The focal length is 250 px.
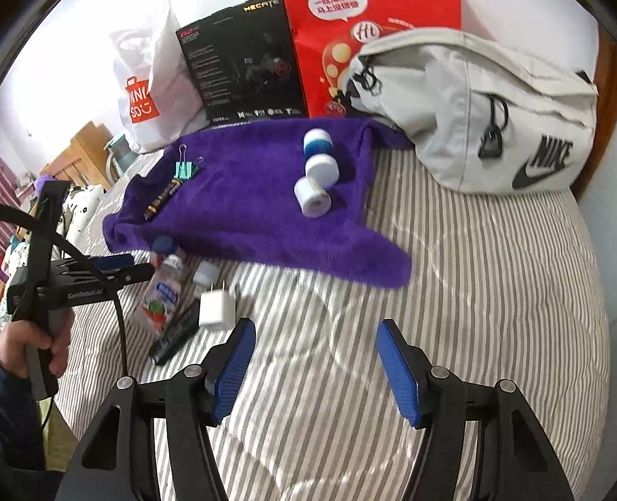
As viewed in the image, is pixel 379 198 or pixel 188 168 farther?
pixel 188 168

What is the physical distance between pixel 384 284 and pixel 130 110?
1.814ft

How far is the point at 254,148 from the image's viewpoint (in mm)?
341

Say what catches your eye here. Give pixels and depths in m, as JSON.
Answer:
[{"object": "striped bed", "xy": [491, 300], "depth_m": 0.170}]

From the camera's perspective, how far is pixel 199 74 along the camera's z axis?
0.333 meters

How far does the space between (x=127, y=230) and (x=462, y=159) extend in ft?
1.327

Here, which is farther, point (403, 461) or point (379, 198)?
point (379, 198)

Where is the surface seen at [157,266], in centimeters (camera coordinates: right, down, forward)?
(-17.0, 1.6, 24.0)

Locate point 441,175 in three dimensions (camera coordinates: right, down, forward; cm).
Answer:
(14.8, -8.6, 23.8)

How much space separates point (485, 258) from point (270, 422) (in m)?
0.239

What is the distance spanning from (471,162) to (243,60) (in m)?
0.366

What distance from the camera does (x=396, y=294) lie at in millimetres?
193

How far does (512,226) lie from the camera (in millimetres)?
205

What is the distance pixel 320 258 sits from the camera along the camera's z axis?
19.3 centimetres

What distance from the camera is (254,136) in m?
0.337

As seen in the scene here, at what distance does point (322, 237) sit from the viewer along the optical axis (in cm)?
23.1

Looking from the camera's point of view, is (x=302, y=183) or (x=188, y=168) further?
(x=188, y=168)

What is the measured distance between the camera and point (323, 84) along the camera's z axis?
301 millimetres
